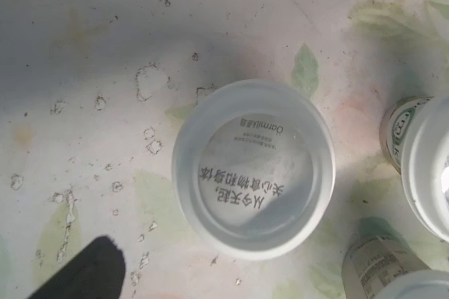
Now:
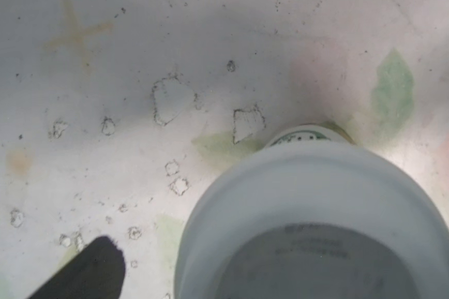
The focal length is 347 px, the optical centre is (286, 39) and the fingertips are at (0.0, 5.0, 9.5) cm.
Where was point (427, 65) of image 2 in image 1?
[325, 54]
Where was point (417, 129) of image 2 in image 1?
[321, 97]
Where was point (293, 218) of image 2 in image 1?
[245, 112]
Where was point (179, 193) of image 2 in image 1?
[154, 152]
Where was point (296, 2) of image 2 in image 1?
[240, 13]
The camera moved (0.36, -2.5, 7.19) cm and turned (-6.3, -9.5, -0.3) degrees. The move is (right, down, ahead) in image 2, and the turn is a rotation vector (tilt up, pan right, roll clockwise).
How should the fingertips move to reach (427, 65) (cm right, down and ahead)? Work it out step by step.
In image 1: (325, 54)
Lens distortion: small
Without the rotation = (325, 54) rotated by (6.3, 9.5, 0.3) degrees = (385, 16)
Shift in y = 16 - 65 = -49 px
Pixels from centre = 16 - 39 = -23 px
Depth = (focal length · move down - pixels from centre · move ahead) / shift = (347 · (-2.5) - (-23) · 7.19) / (-49) = (-867.5 - (-165.37)) / (-49) = -702.13 / (-49) = 14.3 cm
Right of the camera = (x - centre x) · depth / focal length = (427 - 286) · 14.3 / 347 = 5.8 cm
Down from the camera = (y - centre y) · depth / focal length = (65 - 39) · 14.3 / 347 = 1.1 cm
Offset = (right, down, depth) - fingertips = (5.8, 1.1, 14.3) - (0.0, 5.0, 9.5) = (5.8, -3.9, 4.8) cm
Between the fingers? no
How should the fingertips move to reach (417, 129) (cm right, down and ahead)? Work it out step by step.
In image 1: (321, 97)
Lens distortion: small
Without the rotation = (321, 97) rotated by (6.3, 9.5, 0.3) degrees = (380, 60)
Shift in y = 60 - 129 = -69 px
Pixels from centre = 60 - 39 = 21 px
Depth = (focal length · move down - pixels from centre · move ahead) / shift = (347 · (-2.5) - 21 · 7.19) / (-69) = (-867.5 - 150.99) / (-69) = -1018.49 / (-69) = 14.8 cm
Right of the camera ≈ 5.6 cm
Down from the camera ≈ 3.6 cm
Offset = (right, down, depth) - fingertips = (5.6, 3.6, 14.8) - (0.0, 5.0, 9.5) = (5.6, -1.4, 5.3) cm
Between the fingers? no
